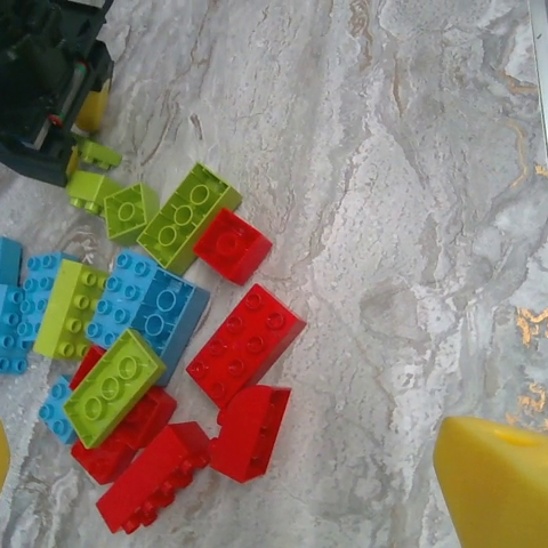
1. Rotate this image 180 degrees: would the green brick seen at (130, 208) then appear higher than the lime green lego seen at (130, 368)?
No.
2. If the green brick seen at (130, 208) gets towed away from the middle of the image, which side goes first, right or left?
Left.
3. In a vertically flipped version of this photo, is the lime green lego seen at (130, 368) on the right or left?
Left.
